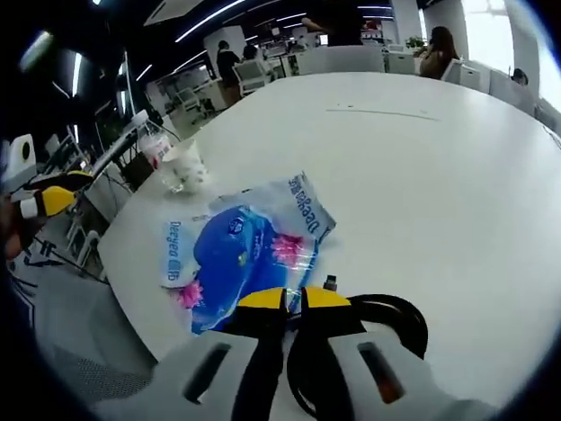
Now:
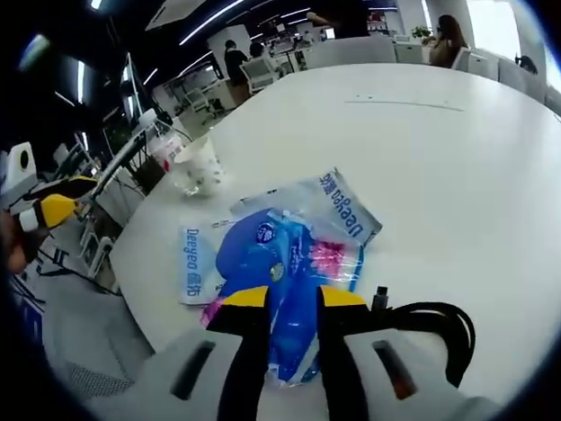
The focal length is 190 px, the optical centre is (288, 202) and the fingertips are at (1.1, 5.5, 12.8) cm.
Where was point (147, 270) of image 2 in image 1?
[133, 259]
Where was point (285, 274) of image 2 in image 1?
[248, 260]
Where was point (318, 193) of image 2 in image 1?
[285, 193]
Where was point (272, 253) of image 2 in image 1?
[240, 243]
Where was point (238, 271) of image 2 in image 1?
[212, 258]
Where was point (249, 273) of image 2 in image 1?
[220, 260]
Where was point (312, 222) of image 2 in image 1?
[276, 218]
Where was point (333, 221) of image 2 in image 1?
[295, 218]
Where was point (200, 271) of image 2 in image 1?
[179, 258]
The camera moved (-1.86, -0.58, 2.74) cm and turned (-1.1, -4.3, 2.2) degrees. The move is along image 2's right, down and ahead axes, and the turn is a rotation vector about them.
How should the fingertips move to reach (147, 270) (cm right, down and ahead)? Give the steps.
Same point in image 1: (133, 259)
Lens distortion: too large to triangulate
Depth by eye ≈ 23.1 cm
Right of the camera ≈ -22.7 cm
Down from the camera ≈ 11.0 cm
From the fingertips = (right, down, depth) − fingertips = (-22.7, 11.0, 23.1) − (1.1, 5.5, 12.8) = (-23.8, 5.5, 10.3) cm
Would the fingertips close on that exact spot? no
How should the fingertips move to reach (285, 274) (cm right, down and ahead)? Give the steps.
Same point in image 1: (248, 260)
Lens distortion: too large to triangulate
Depth by eye ≈ 13.4 cm
Right of the camera ≈ -0.2 cm
Down from the camera ≈ 5.4 cm
From the fingertips = (right, down, depth) − fingertips = (-0.2, 5.4, 13.4) − (1.1, 5.5, 12.8) = (-1.3, -0.1, 0.6) cm
Would the fingertips close on that exact spot? maybe
